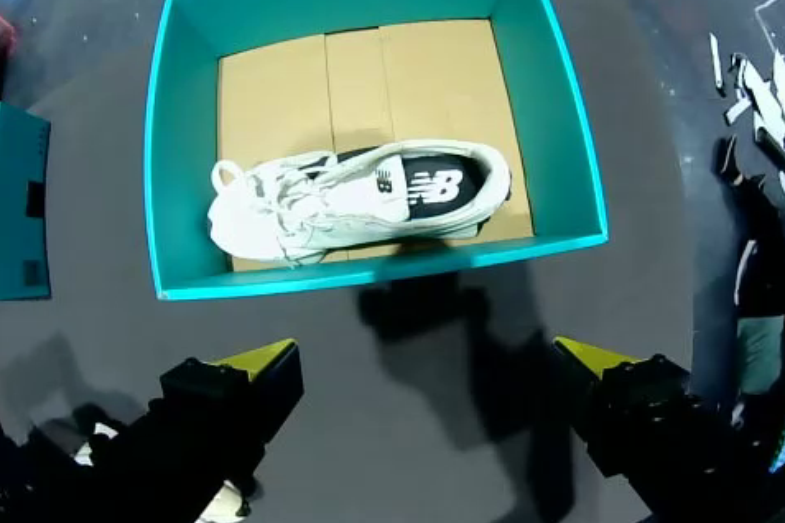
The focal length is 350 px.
The white sneaker near (298, 208) measures 0.07 m across.
The white sneaker near (298, 208) and the tongue near (376, 194) sit about 0.07 m from each other.
